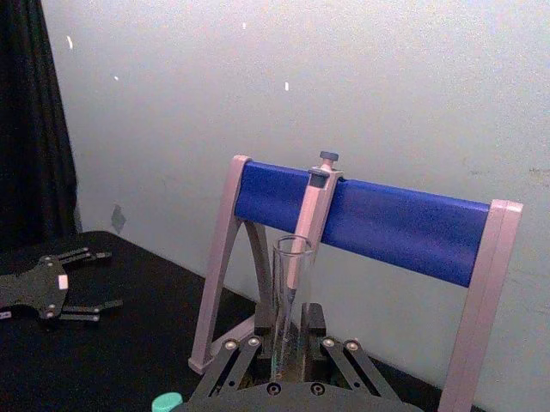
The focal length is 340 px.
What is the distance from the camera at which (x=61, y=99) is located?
850mm

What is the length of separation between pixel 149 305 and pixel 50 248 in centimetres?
35.4

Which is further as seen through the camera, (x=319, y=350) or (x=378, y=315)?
(x=378, y=315)

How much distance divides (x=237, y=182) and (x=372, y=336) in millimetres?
287

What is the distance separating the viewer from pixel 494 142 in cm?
34.3

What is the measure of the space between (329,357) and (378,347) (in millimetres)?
390

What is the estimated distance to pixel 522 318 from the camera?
1.179 ft

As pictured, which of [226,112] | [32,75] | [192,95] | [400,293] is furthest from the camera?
[32,75]

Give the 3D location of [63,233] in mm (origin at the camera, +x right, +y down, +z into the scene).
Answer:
(-569, 73, 911)

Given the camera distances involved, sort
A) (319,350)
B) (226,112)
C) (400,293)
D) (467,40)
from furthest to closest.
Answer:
(226,112) → (400,293) → (467,40) → (319,350)

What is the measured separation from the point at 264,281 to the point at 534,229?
336 millimetres

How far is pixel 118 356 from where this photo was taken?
1.465 feet

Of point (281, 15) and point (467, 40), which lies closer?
point (467, 40)

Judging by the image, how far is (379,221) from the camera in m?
0.31

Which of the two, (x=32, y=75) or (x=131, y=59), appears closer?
(x=131, y=59)

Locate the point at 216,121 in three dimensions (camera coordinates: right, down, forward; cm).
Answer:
(-9.5, -14.2, 56.5)

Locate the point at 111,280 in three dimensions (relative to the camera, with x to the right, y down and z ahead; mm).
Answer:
(-304, 140, 633)

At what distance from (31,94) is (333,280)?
0.83m

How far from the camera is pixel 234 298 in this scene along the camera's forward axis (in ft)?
1.97

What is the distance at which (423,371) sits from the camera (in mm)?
439

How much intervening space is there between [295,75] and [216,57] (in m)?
0.15

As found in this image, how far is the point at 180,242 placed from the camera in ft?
2.28

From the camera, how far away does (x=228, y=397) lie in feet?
0.32
